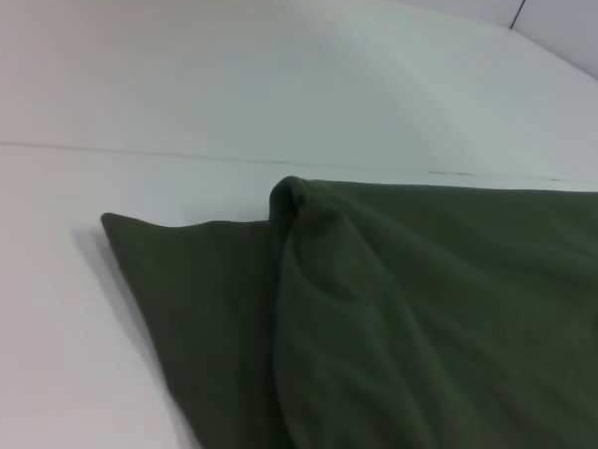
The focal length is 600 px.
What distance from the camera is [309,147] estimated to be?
18.67 inches

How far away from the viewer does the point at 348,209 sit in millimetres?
376

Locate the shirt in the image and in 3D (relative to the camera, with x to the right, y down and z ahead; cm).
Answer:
(411, 327), at (5.7, 5.2, 30.6)

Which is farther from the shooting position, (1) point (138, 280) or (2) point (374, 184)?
(2) point (374, 184)

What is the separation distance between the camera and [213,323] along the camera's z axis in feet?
0.901

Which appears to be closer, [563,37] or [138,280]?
[138,280]

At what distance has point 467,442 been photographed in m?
0.252

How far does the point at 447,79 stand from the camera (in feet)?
2.495

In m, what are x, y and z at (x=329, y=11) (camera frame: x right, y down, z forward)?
(0.043, -0.302, 0.863)

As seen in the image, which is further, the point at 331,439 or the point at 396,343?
the point at 396,343

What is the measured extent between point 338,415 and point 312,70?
0.452m

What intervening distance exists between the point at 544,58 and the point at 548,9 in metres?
0.154

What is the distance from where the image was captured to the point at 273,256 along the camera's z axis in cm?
32.7

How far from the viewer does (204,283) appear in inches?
11.59

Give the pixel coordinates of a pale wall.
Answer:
[569,30]

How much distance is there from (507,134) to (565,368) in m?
0.385

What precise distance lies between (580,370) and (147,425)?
228 millimetres

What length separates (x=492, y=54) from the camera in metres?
0.962

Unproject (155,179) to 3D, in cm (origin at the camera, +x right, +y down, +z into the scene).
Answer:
(-8.7, -2.7, 36.6)
